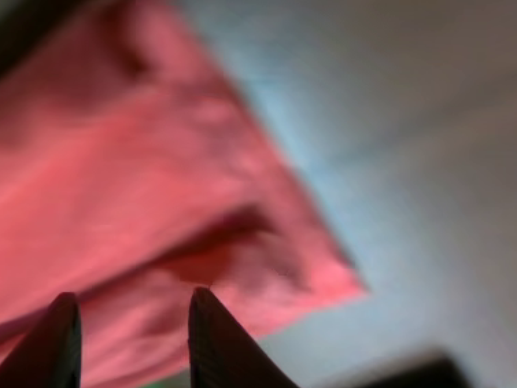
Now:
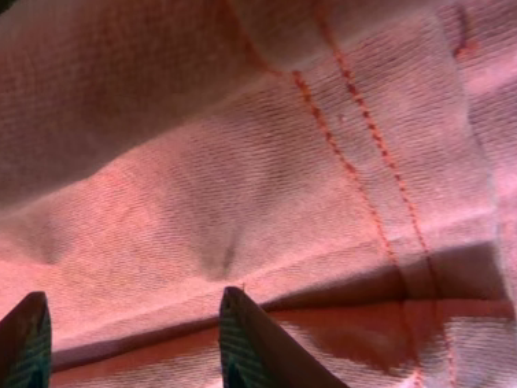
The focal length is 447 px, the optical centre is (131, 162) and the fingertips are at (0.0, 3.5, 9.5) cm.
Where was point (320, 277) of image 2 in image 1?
[176, 237]
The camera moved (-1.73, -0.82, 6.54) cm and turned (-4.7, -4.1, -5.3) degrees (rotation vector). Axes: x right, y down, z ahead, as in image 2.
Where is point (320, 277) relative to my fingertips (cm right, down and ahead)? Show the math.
In image 1: (176, 237)
Lens distortion: small
Without the rotation = (176, 237) rotated by (4.7, 4.1, 5.3) degrees = (202, 206)
Disparity in x = 202 − 320 = -118 px
Pixels from centre = 202 − 131 = 71 px
Depth = (focal length × move right − pixels from centre × move ahead) ÷ disparity = (447 × (-1.73) − 71 × 6.54) ÷ (-118) = (-773.31 − 464.34) ÷ (-118) = -1237.65 ÷ (-118) = 10.5 cm
Right of the camera = (x − centre x) × depth ÷ focal length = (320 − 131) × 10.5 ÷ 447 = 4.4 cm
Down from the camera = (y − centre y) × depth ÷ focal length = (277 − 162) × 10.5 ÷ 447 = 2.7 cm
Offset = (right, down, depth) − fingertips = (4.4, 2.7, 10.5) − (0.0, 3.5, 9.5) = (4.4, -0.8, 1.0) cm
If I closed now, would that point be between the fingertips? maybe
